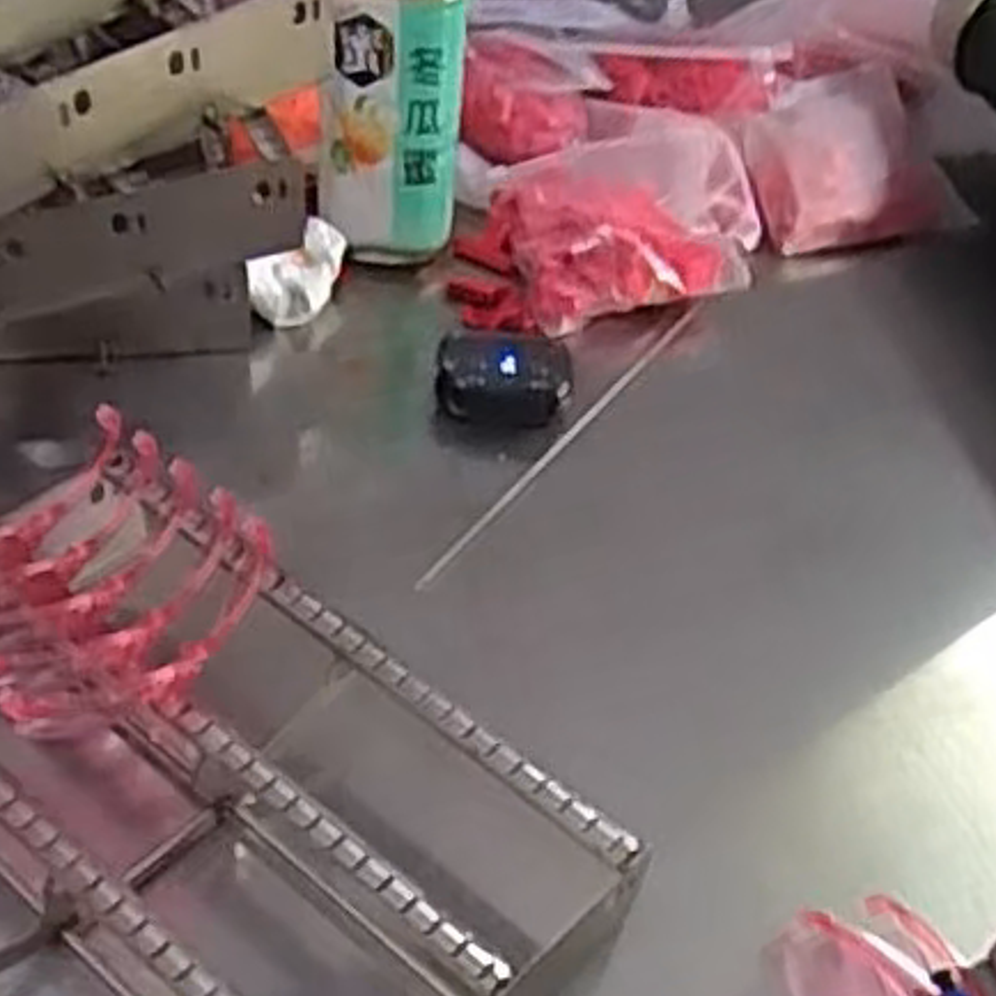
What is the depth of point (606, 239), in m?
0.838
